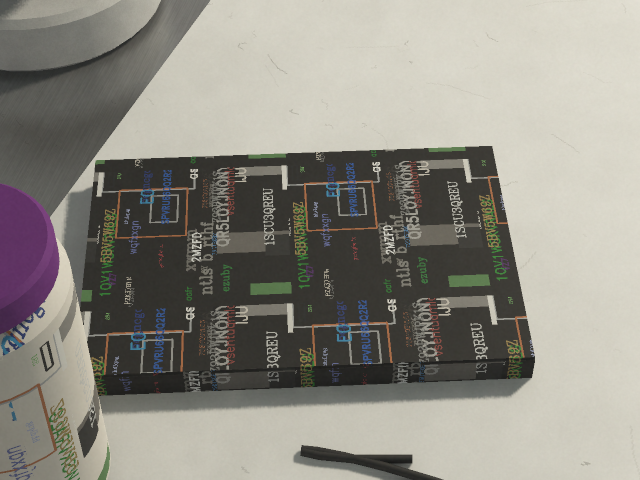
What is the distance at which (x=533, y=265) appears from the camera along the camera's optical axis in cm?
61.0

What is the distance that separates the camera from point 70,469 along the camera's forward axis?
48.7 cm

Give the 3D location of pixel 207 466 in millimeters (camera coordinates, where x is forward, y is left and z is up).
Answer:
(535, 46, -92)

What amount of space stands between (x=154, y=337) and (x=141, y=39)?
229mm

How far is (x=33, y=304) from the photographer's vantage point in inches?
16.79

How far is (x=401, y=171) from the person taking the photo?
0.64 m

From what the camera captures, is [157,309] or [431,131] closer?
[157,309]

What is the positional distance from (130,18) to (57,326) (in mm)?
317

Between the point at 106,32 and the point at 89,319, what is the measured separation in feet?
0.67

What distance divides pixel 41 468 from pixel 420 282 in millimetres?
194

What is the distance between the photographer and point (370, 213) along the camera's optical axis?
0.61 metres

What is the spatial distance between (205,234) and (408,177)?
0.337 feet

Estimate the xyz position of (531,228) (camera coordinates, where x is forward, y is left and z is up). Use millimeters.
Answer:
(626, -101, 5)

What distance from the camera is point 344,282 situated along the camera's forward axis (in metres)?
0.59

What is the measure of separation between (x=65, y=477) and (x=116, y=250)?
14.0 centimetres

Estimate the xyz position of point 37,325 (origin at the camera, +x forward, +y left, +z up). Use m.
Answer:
(0.432, 0.093, -0.028)

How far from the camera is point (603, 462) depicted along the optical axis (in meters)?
0.54

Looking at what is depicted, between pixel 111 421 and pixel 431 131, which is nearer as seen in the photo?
pixel 111 421

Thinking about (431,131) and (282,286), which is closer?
(282,286)

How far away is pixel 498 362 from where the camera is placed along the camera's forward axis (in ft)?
1.82

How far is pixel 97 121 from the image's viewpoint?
685 millimetres
